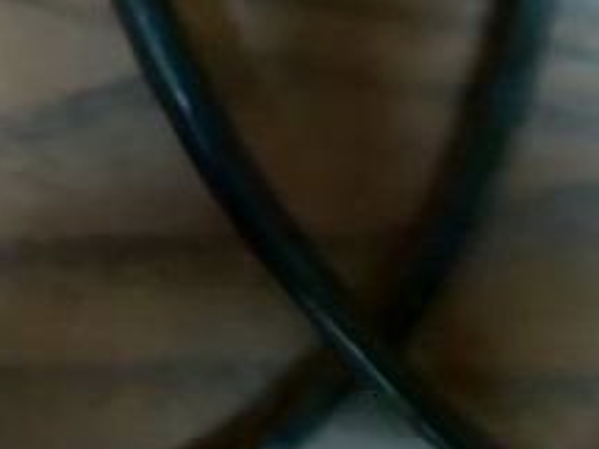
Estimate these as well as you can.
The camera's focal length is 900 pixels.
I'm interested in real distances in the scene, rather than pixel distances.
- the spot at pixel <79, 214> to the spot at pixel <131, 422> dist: 0.02 m.
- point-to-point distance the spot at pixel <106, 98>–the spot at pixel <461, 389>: 0.05 m.
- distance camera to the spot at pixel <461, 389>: 0.09 m.
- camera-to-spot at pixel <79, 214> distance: 0.09 m.
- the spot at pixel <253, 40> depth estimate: 0.09 m.
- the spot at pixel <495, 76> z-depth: 0.08 m.
